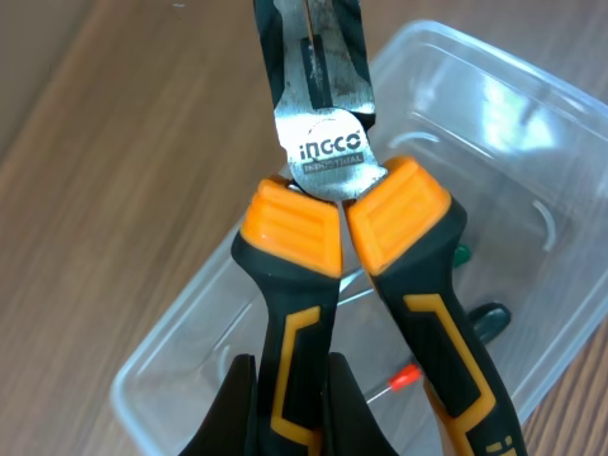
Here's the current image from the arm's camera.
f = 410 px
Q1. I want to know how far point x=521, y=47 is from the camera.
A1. 0.347 m

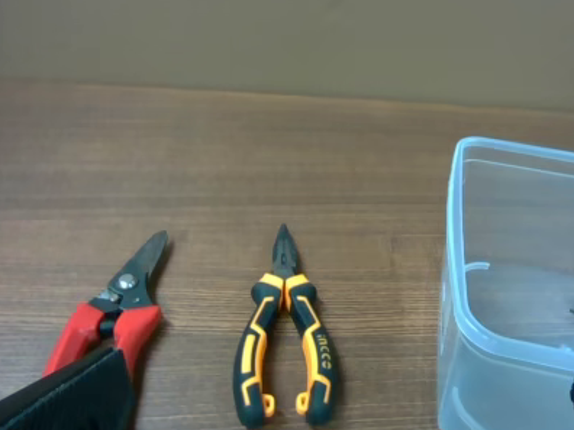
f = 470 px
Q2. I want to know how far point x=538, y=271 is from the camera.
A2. 0.347 m

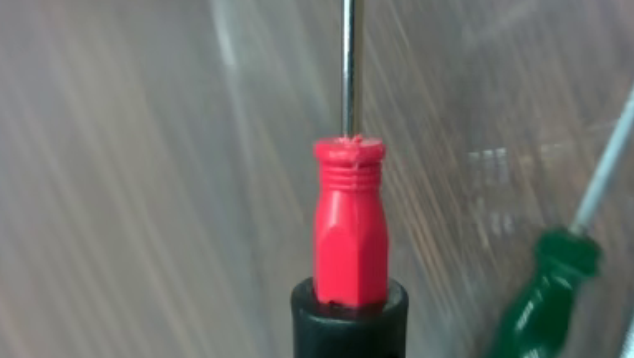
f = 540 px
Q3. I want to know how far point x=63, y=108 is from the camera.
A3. 0.181 m

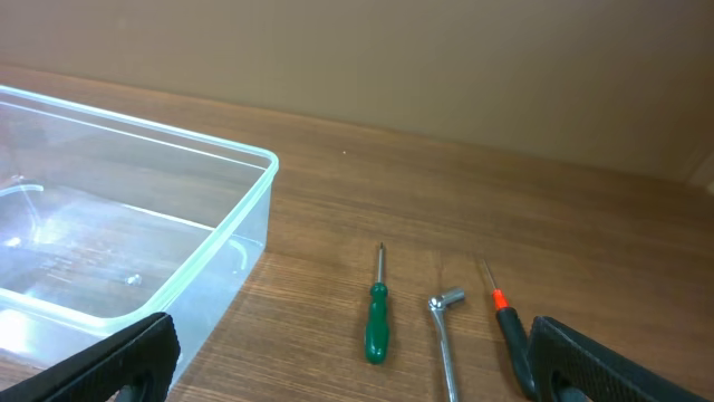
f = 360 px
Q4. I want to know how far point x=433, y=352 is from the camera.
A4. 0.284 m

